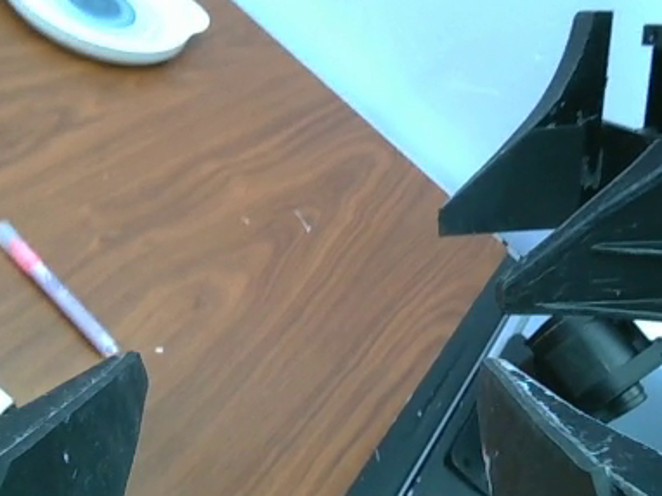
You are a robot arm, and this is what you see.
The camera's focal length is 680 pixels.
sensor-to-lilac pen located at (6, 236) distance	44.5 cm
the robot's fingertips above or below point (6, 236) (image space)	below
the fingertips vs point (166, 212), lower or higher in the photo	lower
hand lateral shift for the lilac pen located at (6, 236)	left: 21.5 cm
